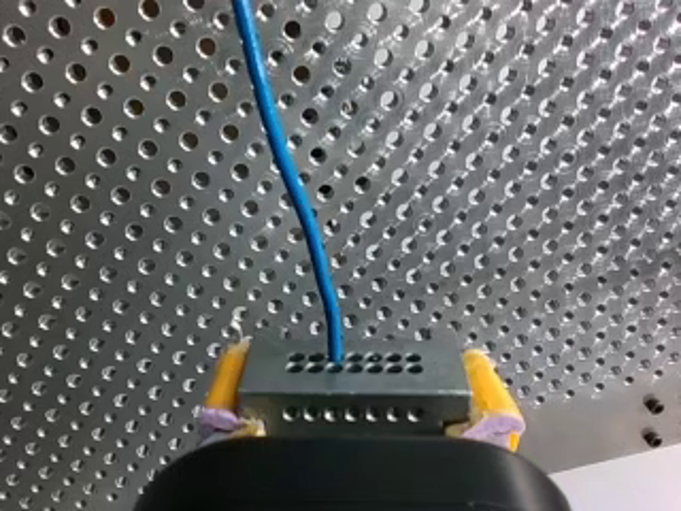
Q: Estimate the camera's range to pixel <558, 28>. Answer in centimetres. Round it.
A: ~31 centimetres
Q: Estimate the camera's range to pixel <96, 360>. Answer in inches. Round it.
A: ~14 inches
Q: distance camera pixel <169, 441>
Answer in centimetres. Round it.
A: ~38 centimetres
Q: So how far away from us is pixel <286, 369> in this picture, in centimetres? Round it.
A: ~12 centimetres
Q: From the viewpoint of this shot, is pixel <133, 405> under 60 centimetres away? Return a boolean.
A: true
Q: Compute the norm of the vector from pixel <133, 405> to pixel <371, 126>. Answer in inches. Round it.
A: ~8 inches
